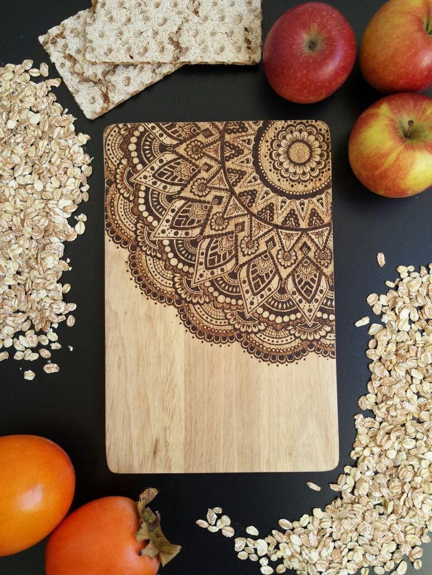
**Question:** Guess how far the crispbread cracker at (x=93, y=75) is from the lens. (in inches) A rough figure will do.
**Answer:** 17

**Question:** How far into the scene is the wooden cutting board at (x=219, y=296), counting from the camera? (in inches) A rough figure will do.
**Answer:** 17

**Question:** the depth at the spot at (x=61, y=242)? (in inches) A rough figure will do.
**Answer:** 17

